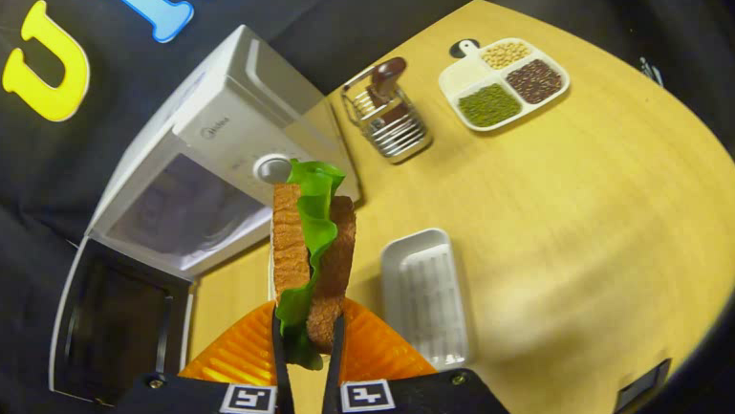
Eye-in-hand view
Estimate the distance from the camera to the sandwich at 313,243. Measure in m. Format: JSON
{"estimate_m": 0.122}
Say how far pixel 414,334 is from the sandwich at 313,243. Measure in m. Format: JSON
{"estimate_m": 0.197}
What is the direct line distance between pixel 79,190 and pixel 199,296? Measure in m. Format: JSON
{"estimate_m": 0.548}
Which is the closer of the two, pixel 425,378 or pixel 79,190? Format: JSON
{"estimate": "pixel 425,378"}
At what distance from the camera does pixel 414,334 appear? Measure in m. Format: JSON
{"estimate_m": 0.263}
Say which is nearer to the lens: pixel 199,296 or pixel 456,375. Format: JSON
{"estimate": "pixel 456,375"}
